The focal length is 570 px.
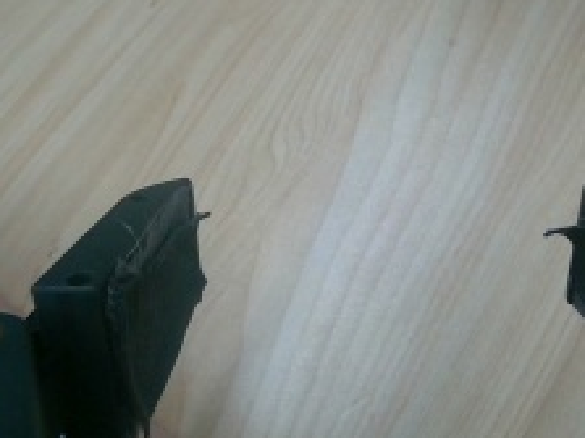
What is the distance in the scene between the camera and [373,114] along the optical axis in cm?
24.8

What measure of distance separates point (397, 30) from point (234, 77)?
3.29 inches

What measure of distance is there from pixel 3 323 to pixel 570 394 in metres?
0.161

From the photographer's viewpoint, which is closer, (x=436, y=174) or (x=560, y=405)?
(x=560, y=405)

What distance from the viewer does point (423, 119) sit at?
0.776 feet

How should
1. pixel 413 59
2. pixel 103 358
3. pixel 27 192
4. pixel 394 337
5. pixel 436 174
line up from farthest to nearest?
pixel 27 192, pixel 413 59, pixel 436 174, pixel 394 337, pixel 103 358

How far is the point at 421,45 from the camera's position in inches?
10.05

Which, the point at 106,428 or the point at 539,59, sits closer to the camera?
the point at 106,428

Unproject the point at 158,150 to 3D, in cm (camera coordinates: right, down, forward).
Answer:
(-6.4, -3.3, 28.5)

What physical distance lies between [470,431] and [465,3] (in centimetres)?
18.7

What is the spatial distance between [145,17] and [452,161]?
8.37 inches

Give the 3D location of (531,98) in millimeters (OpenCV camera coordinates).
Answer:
(96, -49, 222)

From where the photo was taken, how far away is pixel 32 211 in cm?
29.8

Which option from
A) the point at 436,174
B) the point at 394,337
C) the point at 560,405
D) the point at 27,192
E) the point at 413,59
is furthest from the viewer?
the point at 27,192

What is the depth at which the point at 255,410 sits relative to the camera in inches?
8.11

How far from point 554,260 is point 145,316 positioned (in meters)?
0.154

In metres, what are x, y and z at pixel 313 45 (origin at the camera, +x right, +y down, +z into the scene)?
(0.011, -0.085, 0.280)

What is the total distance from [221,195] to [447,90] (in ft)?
0.356

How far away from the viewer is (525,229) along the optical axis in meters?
0.198

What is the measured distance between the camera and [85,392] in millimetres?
76

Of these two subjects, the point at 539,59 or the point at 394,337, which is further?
the point at 539,59

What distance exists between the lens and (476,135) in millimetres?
223

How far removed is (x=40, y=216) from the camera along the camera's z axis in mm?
294
